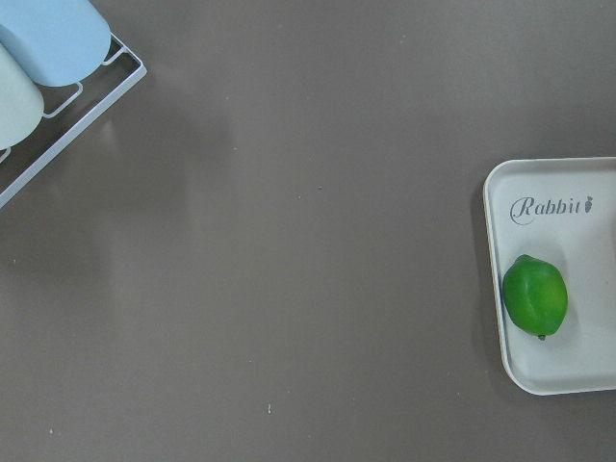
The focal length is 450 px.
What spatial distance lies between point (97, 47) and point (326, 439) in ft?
1.220

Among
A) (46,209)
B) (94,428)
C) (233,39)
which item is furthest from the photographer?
(233,39)

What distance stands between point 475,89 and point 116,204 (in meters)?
0.369

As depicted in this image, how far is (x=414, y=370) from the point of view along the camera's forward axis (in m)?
0.406

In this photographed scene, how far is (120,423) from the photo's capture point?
38.4 cm

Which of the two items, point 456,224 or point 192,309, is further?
point 456,224

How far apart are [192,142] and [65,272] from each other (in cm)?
16.4

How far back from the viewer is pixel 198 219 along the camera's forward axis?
0.416 m

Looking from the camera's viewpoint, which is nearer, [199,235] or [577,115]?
[199,235]

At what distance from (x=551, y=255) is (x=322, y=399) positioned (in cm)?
25.7

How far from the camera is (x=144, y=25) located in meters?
0.443

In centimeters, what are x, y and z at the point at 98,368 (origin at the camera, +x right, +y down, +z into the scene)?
(-18.3, 11.7, 39.0)

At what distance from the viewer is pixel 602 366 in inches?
16.40

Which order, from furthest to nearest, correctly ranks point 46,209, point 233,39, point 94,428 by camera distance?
point 233,39
point 46,209
point 94,428

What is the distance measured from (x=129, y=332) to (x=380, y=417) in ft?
0.771

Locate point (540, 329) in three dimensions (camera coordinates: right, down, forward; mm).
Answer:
(198, 82, 381)

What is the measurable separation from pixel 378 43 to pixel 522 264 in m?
0.257

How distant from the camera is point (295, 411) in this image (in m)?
0.394

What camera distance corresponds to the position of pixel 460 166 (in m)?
0.440

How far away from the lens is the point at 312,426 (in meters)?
0.393

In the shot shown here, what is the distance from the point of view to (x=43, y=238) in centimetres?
40.5

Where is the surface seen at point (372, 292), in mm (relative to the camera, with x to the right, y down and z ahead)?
(59, 54, 415)

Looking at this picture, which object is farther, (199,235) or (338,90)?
(338,90)
